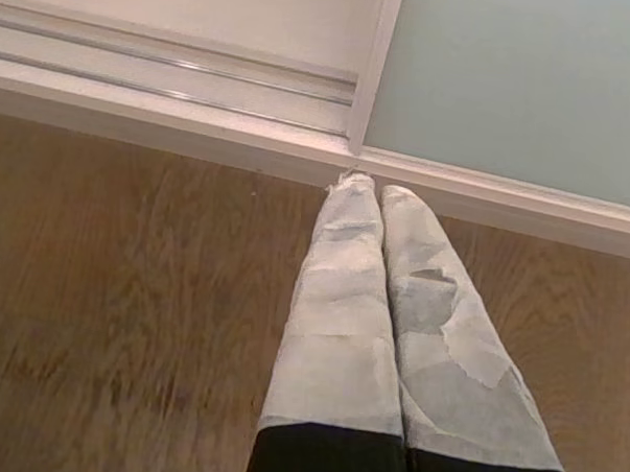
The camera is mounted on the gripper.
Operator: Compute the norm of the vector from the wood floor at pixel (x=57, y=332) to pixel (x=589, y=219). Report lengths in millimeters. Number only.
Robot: 602
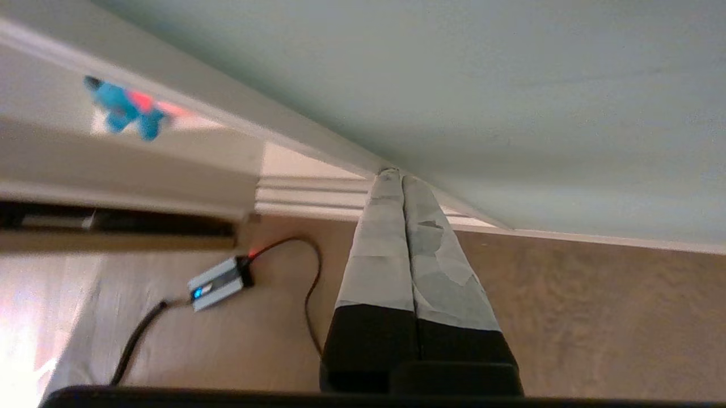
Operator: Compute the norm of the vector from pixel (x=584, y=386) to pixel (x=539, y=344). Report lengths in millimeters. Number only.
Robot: 116
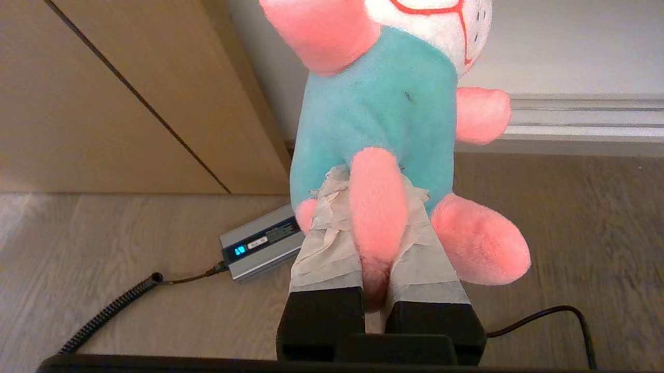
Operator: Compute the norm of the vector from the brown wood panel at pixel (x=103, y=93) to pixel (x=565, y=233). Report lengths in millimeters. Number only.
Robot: 900
